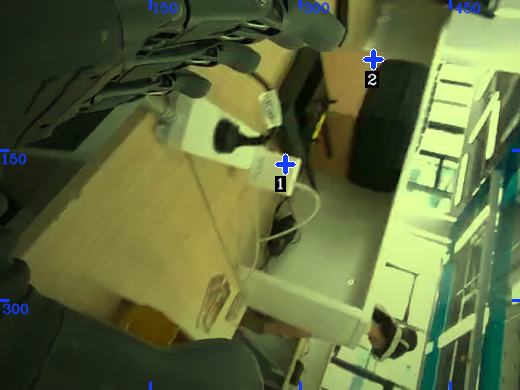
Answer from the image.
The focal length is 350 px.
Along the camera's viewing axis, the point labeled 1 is 0.494 meters out.
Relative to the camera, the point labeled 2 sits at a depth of 0.785 meters.
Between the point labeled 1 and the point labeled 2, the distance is 0.448 meters.
